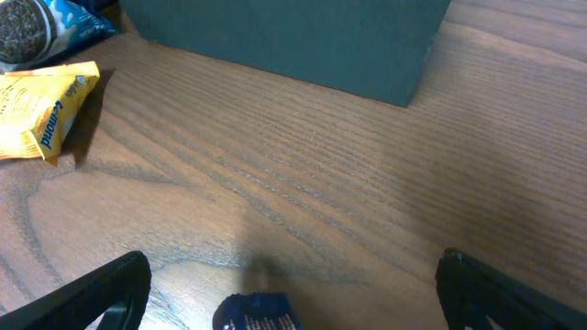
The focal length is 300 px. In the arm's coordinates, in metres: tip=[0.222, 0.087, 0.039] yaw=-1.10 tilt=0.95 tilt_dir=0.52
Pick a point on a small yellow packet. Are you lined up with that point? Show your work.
Small yellow packet: at (43, 93)
Spot straight below the gripper: (298, 291)
Error right in the picture: about -0.150 m
Error up in the picture: about 0.106 m
Picture right, in the arm's axes = (cos(yaw), sin(yaw)) = (cos(-1.10), sin(-1.10)) = (0.454, -0.891)
Picture up, in the arm's axes = (-sin(yaw), cos(yaw)) = (0.891, 0.454)
Move = error right * picture right + error up * picture up = -0.150 * (0.454, -0.891) + 0.106 * (0.891, 0.454) = (0.026, 0.182) m
Target = tip + move = (0.222, 0.087) + (0.026, 0.182) = (0.248, 0.269) m
Distance to move = sqrt(0.026^2 + 0.182^2) = 0.184 m
Lined up (within 0.02 m)? 0.184 >= 0.02, so no
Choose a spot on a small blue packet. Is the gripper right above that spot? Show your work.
Small blue packet: at (255, 311)
Spot straight below the gripper: (298, 291)
Error right in the picture: about -0.016 m
Error up in the picture: about -0.010 m
Picture right, in the arm's axes = (cos(yaw), sin(yaw)) = (cos(-1.10), sin(-1.10)) = (0.454, -0.891)
Picture up, in the arm's axes = (-sin(yaw), cos(yaw)) = (0.891, 0.454)
Move = error right * picture right + error up * picture up = -0.016 * (0.454, -0.891) + (-0.010) * (0.891, 0.454) = (-0.016, 0.010) m
Target = tip + move = (0.222, 0.087) + (-0.016, 0.010) = (0.206, 0.097) m
Distance to move = sqrt((-0.016)^2 + 0.010^2) = 0.019 m
Lined up (within 0.02 m)? 0.019 < 0.02, so yes
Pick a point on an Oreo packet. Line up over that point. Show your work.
Oreo packet: at (49, 27)
Spot straight below the gripper: (298, 291)
Error right in the picture: about -0.168 m
Error up in the picture: about 0.164 m
Picture right, in the arm's axes = (cos(yaw), sin(yaw)) = (cos(-1.10), sin(-1.10)) = (0.454, -0.891)
Picture up, in the arm's axes = (-sin(yaw), cos(yaw)) = (0.891, 0.454)
Move = error right * picture right + error up * picture up = -0.168 * (0.454, -0.891) + 0.164 * (0.891, 0.454) = (0.070, 0.224) m
Target = tip + move = (0.222, 0.087) + (0.070, 0.224) = (0.292, 0.311) m
Distance to move = sqrt(0.070^2 + 0.224^2) = 0.235 m
Lined up before the move (within 0.02 m)? 0.235 >= 0.02, so no
